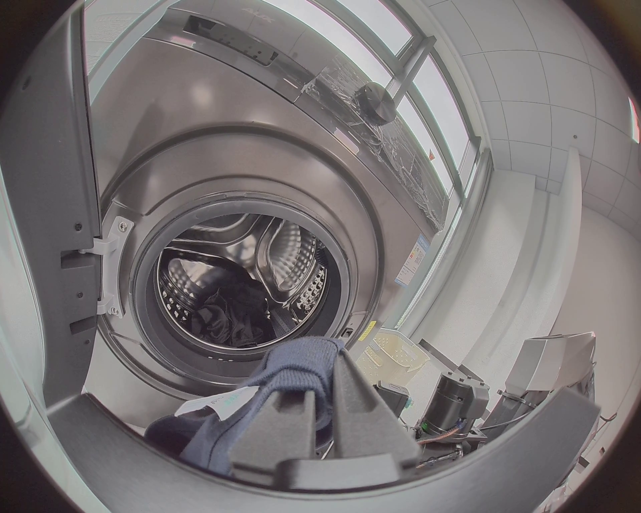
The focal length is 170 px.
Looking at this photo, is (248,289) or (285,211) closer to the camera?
(285,211)

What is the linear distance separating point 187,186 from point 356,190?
0.662 feet

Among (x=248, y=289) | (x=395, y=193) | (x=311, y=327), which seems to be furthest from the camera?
(x=248, y=289)

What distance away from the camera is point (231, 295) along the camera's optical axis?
44.2 centimetres

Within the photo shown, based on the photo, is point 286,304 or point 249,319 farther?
point 286,304

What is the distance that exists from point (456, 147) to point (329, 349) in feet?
8.28

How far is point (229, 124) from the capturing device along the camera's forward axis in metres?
0.13

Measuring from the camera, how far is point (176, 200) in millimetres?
140

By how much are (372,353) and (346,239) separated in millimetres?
575

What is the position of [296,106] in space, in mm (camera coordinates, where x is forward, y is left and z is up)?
(148, 25, 159)

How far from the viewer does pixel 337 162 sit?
195 mm

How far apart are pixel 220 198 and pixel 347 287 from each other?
0.22m

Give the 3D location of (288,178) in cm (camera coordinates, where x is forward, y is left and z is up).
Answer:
(18.6, 3.6, 8.8)

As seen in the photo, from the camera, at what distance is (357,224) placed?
249mm

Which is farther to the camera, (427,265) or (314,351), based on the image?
(427,265)

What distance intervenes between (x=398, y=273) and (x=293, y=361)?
0.31 m

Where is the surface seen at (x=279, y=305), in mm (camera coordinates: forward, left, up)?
(588, 141, -173)

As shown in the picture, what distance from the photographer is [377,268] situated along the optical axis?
30.0 cm

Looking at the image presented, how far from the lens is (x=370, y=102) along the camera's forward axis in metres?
0.16

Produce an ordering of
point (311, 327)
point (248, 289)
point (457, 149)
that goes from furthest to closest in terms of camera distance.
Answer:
point (457, 149) > point (248, 289) > point (311, 327)

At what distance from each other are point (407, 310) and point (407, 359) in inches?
48.16

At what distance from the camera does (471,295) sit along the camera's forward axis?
1600 mm

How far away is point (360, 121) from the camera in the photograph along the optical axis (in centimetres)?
17.7
